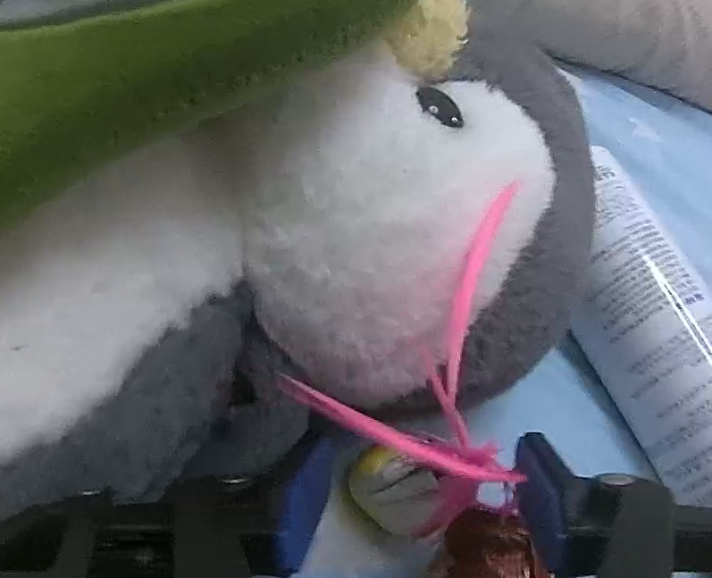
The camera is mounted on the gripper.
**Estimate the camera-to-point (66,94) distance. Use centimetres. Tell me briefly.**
The camera is 8.5 centimetres from point (66,94).

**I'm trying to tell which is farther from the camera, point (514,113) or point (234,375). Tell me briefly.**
Point (514,113) is the farther one.

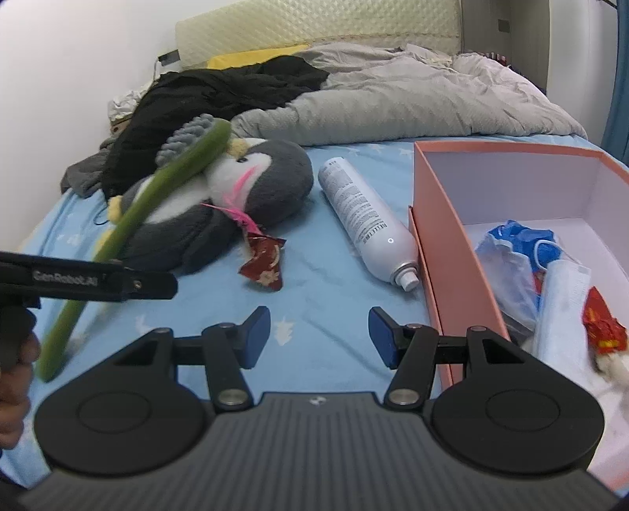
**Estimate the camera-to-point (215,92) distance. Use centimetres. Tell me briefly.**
The camera is 54.0 centimetres from point (215,92).

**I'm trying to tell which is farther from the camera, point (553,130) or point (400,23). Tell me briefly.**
Point (400,23) is the farther one.

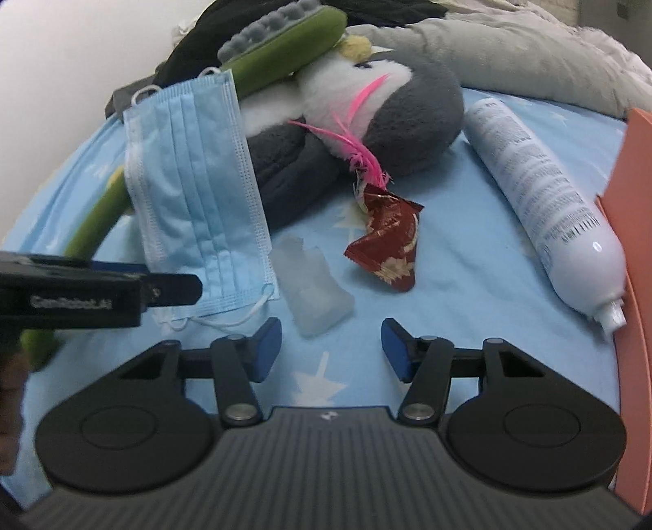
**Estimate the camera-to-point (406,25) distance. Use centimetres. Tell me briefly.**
The camera is 35.9 centimetres from point (406,25).

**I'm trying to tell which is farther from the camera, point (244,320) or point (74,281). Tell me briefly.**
Point (244,320) is the farther one.

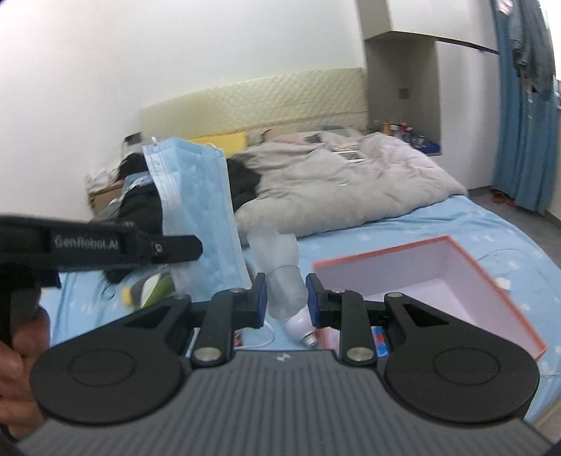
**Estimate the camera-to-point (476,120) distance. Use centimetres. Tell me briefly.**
The camera is 152.6 centimetres from point (476,120).

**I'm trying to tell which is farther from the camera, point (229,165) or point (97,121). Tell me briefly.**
Point (97,121) is the farther one.

